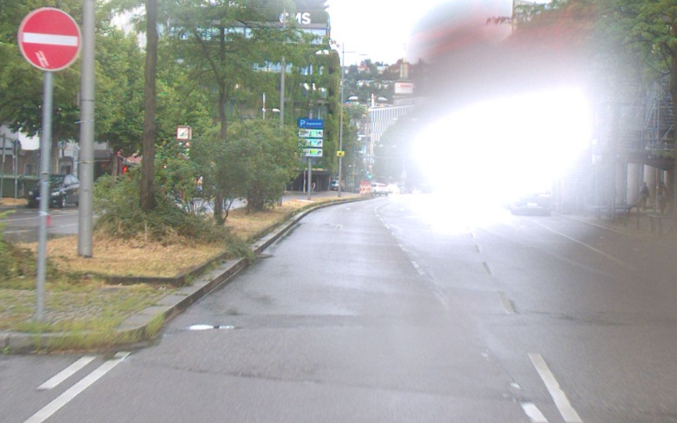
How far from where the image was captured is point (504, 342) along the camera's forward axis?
430 inches

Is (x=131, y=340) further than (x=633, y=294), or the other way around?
(x=633, y=294)

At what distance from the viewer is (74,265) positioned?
676 inches

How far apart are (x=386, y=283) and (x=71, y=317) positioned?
23.2 ft

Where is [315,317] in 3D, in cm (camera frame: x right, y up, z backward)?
(-27, -122, -1340)

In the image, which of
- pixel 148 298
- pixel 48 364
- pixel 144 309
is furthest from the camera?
pixel 148 298

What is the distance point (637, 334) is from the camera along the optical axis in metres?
11.7

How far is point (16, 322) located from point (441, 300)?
6201 millimetres

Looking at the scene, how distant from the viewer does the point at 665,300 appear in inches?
600

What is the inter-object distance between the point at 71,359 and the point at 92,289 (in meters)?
3.92

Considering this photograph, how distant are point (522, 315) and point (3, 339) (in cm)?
624

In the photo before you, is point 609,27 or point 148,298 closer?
point 148,298

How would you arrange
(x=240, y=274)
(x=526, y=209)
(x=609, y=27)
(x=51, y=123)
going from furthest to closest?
(x=51, y=123) → (x=526, y=209) → (x=609, y=27) → (x=240, y=274)

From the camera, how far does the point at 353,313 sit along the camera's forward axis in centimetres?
1373

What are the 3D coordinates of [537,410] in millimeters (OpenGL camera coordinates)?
(1398, -1333, -7733)

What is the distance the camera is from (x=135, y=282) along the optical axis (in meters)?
15.0

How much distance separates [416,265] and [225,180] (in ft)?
26.8

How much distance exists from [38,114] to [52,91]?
1287cm

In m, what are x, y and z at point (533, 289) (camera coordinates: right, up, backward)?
(3.00, -1.15, -16.88)

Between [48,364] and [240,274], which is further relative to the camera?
[240,274]

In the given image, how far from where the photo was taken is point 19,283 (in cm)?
1463

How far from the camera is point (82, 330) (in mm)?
10502

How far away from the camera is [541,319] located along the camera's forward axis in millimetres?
12972
